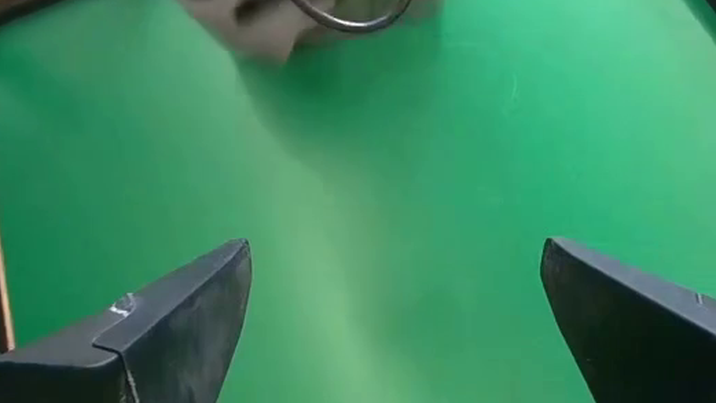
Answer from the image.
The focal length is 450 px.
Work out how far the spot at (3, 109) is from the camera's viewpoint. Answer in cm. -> Depth: 48.9 centimetres.
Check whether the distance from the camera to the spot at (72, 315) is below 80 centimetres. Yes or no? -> Yes
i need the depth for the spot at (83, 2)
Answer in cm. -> It's about 51.4 centimetres away.
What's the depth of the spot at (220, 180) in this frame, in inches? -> Depth: 17.1 inches.
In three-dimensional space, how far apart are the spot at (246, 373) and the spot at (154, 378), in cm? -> That's roughly 34.9 centimetres.
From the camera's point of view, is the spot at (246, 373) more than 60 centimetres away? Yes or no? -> No
